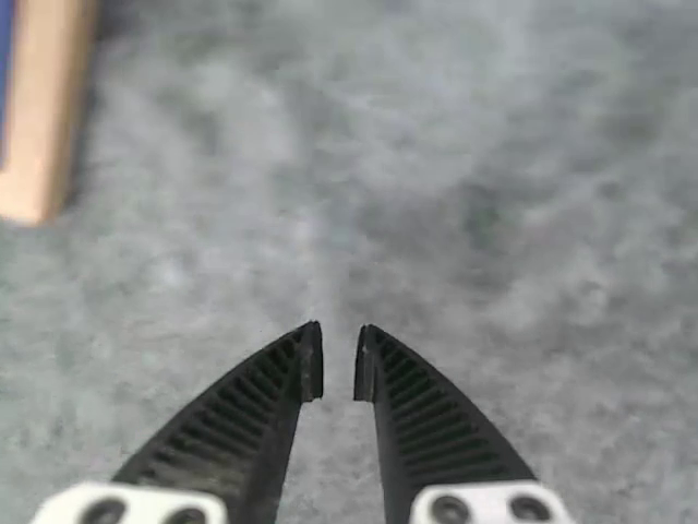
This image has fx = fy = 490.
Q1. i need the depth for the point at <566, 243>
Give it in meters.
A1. 0.125

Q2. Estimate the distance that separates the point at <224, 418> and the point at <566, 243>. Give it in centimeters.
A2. 9.1

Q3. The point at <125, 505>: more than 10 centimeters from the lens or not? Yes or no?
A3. No

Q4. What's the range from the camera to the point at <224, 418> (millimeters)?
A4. 92

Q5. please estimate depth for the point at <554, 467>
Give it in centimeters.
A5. 15.0

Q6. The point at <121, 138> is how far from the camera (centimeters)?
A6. 11.4

